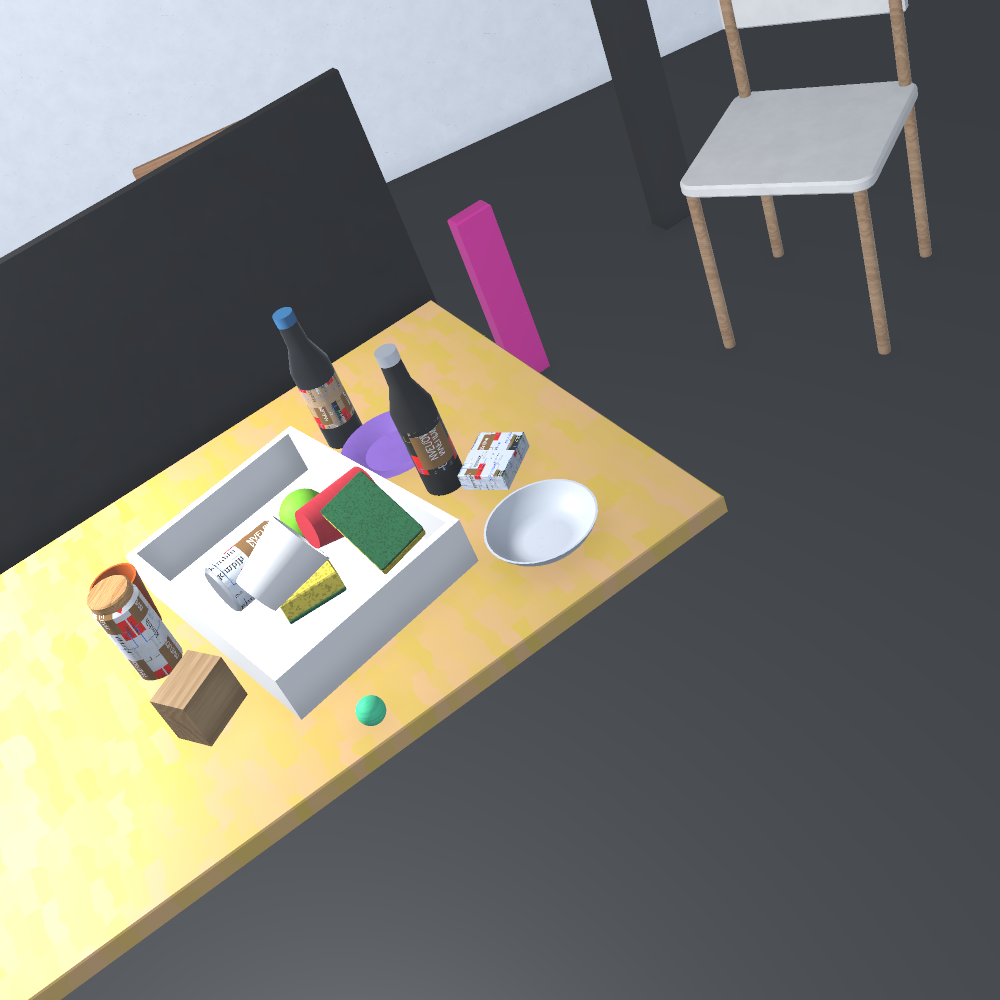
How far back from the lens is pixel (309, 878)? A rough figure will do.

2.4m.

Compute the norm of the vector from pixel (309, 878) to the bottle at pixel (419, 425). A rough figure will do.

1.1m.

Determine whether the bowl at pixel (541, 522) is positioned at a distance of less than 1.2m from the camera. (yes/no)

No.

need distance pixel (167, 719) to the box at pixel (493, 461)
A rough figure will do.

0.5m.

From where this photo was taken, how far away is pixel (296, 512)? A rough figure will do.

1.6m.

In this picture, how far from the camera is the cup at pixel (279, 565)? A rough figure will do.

1.6m.

